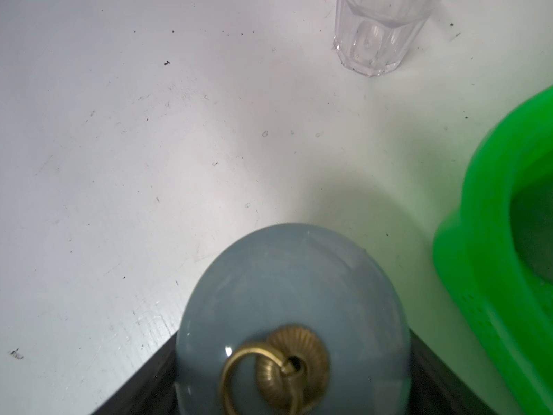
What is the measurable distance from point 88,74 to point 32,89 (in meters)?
0.049

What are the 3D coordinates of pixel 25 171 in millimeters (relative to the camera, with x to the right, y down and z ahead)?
(-205, -27, 205)

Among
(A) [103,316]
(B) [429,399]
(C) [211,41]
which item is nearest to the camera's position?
(B) [429,399]

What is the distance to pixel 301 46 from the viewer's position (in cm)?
21.7

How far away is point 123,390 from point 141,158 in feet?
0.568

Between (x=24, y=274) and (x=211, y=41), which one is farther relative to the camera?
(x=211, y=41)

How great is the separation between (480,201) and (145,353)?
0.211 m

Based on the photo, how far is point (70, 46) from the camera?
0.232m

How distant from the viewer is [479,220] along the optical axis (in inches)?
3.19

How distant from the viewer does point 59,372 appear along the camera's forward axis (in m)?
0.169

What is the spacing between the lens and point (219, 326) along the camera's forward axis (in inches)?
2.95

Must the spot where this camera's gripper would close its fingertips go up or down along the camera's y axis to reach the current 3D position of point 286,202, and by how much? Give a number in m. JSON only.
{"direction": "up", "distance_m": 0.054}

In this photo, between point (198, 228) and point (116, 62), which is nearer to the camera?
point (198, 228)

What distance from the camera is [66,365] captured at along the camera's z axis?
0.170 meters

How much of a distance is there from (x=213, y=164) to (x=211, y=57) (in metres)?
0.101

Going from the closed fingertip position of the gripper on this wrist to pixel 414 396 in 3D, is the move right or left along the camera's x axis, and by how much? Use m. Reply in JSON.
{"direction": "right", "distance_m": 0.040}

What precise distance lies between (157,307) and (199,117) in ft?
0.473

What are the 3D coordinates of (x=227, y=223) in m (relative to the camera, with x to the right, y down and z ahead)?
(-0.037, 0.011, 0.183)

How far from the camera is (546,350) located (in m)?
0.069

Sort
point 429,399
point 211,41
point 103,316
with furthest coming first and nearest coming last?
point 211,41 → point 103,316 → point 429,399

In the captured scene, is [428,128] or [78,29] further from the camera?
[78,29]

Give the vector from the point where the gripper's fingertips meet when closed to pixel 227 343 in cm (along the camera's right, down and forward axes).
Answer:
(-2.2, -1.1, -2.3)

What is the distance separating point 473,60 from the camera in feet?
0.670

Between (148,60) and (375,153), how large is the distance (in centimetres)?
22.1

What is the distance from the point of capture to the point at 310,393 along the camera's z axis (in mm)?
65

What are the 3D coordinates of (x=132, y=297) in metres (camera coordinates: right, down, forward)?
(-0.104, 0.061, 0.177)

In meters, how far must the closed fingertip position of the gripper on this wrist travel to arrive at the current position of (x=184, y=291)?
0.109
